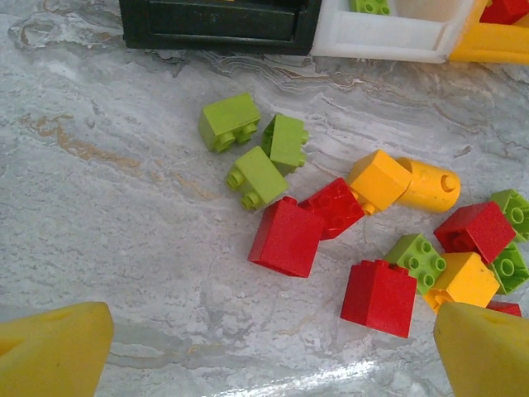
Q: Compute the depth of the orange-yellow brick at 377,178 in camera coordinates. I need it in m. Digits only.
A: 0.223
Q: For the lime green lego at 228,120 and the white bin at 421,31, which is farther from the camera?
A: white bin
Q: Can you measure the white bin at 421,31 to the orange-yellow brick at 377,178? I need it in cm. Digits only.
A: 12.0
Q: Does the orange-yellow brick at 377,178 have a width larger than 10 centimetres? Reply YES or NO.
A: NO
